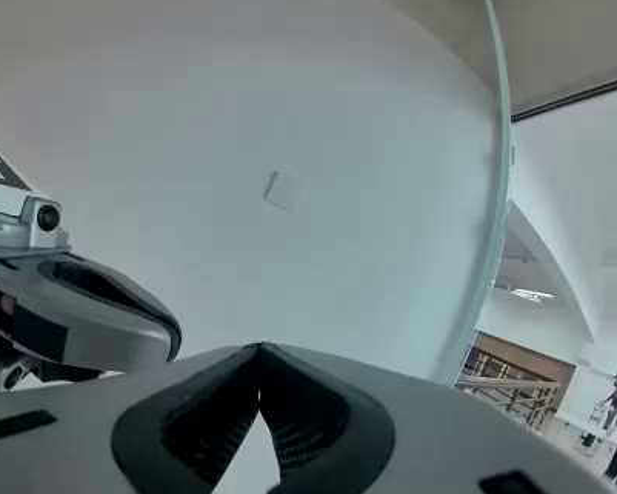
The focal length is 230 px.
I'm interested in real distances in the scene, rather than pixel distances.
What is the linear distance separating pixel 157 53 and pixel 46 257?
0.64 metres

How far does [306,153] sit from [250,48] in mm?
322

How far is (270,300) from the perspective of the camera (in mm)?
537

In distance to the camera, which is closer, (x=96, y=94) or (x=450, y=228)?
(x=96, y=94)

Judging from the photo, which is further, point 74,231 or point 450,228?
point 450,228

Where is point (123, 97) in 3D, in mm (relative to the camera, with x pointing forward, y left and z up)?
(392, 438, 371)

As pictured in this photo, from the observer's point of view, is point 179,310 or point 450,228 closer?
point 179,310

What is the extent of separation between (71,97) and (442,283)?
1169 mm

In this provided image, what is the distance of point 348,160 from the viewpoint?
0.56m

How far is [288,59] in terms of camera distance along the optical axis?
497 millimetres

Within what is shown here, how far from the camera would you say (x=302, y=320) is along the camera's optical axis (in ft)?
1.84

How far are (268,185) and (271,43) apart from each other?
15.40 inches

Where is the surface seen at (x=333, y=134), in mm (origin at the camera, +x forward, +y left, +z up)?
(545, -67, 276)

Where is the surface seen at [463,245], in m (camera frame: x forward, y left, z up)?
(0.680, -0.484, 0.001)

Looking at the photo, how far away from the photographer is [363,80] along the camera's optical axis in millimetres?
556

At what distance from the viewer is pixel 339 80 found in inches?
21.16

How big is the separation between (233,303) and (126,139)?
1.554ft

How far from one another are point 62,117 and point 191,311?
62.6 centimetres

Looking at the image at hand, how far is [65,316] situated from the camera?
0.06m

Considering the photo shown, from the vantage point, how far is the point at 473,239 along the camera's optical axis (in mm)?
690

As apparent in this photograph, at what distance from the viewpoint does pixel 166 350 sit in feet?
0.30
